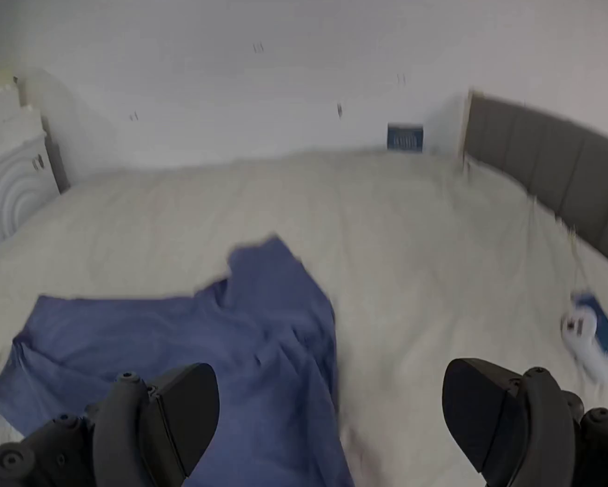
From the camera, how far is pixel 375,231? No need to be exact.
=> 56 centimeters.
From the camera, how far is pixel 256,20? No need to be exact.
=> 82 centimeters.
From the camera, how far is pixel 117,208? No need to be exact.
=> 75 centimeters.
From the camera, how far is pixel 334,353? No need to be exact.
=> 33 centimeters.
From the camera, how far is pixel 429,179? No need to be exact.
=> 79 centimeters.
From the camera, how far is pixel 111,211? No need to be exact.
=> 74 centimeters.
